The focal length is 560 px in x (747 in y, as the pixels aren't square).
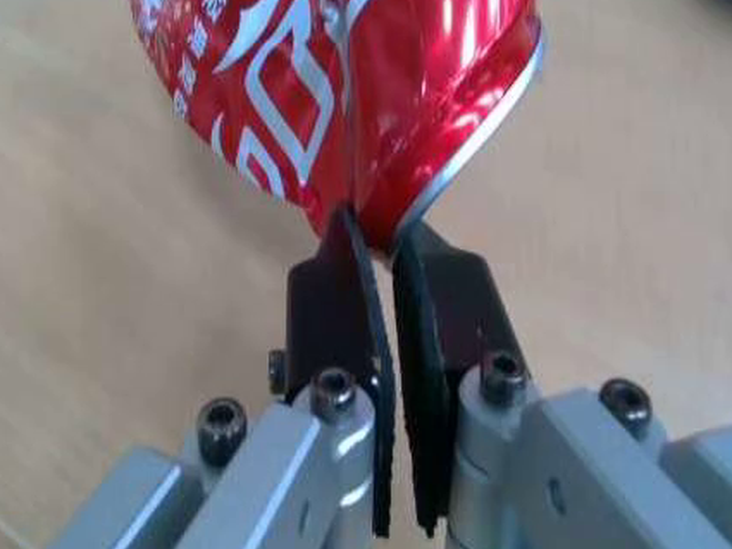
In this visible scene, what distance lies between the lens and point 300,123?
0.137 m

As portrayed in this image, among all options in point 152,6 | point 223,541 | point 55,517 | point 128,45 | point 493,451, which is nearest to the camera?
point 223,541

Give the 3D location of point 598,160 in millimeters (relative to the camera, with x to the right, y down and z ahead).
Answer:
(94, -35, 233)

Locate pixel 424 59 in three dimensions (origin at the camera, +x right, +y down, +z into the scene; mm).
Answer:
(11, -31, 108)

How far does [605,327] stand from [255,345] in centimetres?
12.9

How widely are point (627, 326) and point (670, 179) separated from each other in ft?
0.173

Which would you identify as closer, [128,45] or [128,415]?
[128,415]

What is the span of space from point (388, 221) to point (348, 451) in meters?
0.043

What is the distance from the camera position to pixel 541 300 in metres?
0.215

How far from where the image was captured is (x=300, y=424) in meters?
0.080

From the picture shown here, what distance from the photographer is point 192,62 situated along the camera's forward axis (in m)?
0.151

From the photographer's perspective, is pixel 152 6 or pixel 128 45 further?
pixel 128 45

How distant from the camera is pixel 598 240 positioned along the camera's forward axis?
0.730ft

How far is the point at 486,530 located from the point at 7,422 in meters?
0.186

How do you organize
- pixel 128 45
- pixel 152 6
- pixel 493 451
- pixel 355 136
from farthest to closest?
pixel 128 45 → pixel 152 6 → pixel 355 136 → pixel 493 451

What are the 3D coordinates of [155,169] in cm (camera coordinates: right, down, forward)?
(-9.1, -3.4, 23.3)

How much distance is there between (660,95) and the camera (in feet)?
0.796

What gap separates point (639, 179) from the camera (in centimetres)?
23.0

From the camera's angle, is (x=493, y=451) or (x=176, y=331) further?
(x=176, y=331)

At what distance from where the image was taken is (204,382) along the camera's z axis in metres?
0.205

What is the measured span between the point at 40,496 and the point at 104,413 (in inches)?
1.17

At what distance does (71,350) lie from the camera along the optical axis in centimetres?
20.8

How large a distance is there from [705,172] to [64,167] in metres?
0.267
